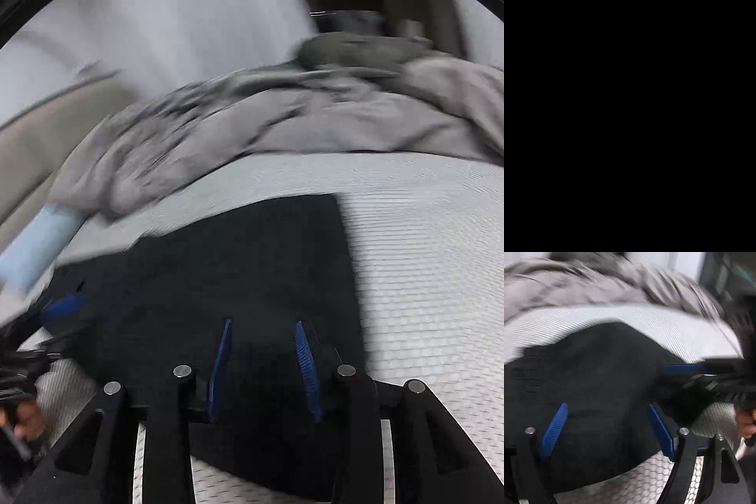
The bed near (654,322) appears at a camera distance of 49.1 centimeters.
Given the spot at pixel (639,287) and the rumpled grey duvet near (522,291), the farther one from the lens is the spot at pixel (639,287).
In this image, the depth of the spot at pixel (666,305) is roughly 62.6 centimeters.
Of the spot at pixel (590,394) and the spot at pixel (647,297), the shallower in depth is the spot at pixel (590,394).
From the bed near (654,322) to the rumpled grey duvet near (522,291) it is 56.4 centimeters.
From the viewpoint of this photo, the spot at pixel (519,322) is 34.9 centimeters away.
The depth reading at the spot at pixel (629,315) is 49.3 centimeters.
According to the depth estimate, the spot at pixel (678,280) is 57.2 centimeters from the camera.
